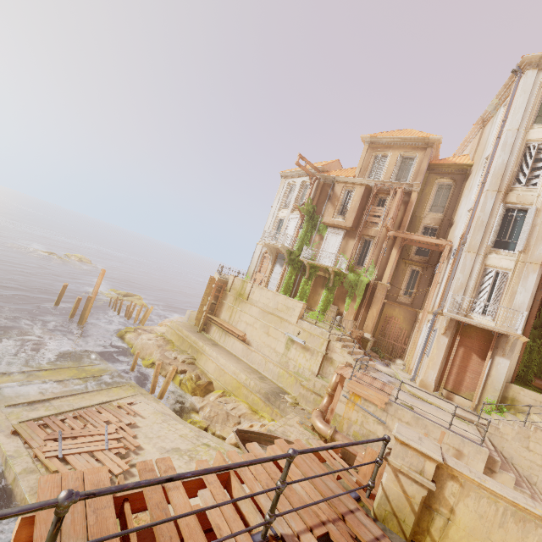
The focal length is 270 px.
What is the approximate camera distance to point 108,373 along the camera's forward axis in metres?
17.7

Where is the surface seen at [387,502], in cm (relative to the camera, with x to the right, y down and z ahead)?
(161, 321, 375)

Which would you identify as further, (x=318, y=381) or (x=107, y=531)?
(x=318, y=381)

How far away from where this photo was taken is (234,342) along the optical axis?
2142 centimetres

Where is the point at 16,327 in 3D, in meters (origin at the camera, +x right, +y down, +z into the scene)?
(-19.97, 4.42, 21.27)

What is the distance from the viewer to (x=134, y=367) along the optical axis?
61.1ft

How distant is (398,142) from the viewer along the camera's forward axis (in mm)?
23062

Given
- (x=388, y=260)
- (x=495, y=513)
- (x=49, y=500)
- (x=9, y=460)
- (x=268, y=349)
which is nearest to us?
(x=49, y=500)

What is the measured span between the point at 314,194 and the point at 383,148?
274 inches

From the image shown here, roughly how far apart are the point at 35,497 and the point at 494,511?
1216cm

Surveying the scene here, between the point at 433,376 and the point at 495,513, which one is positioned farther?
the point at 433,376

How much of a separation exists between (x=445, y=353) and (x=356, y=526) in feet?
49.3

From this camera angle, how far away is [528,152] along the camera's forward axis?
51.5ft

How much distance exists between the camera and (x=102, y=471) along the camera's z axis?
291cm

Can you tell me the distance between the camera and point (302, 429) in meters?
13.5

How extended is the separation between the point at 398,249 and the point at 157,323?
2954 centimetres

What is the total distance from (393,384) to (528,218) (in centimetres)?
1188

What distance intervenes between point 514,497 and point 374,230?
21.4m

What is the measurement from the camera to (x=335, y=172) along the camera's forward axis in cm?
2550

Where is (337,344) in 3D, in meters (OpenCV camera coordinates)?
(4.09, 4.51, 16.69)

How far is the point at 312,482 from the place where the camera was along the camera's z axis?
389cm

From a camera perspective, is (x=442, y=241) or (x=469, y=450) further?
(x=442, y=241)

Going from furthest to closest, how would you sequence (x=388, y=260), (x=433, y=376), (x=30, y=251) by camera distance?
(x=30, y=251)
(x=388, y=260)
(x=433, y=376)
